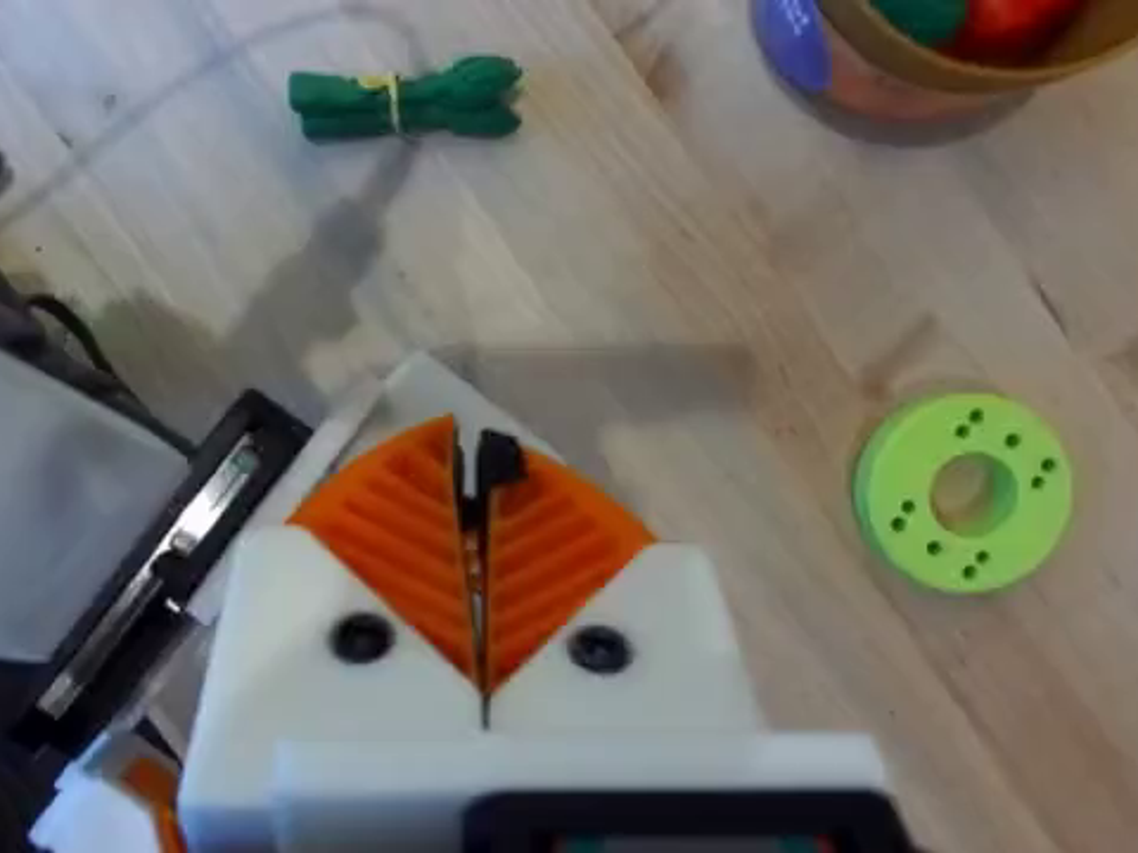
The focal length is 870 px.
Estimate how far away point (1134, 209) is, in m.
0.39
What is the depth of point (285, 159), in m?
0.39
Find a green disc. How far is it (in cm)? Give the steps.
Location: (966, 555)
Edges: (854, 494), (1070, 494)
Apparent span = 1070 - 854 = 216 px
Actual span: about 9.1 cm
Distance from the camera = focal length * actual span / apparent span = 870 * 9.1 / 216 = 36.7 cm
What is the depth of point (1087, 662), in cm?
39.9
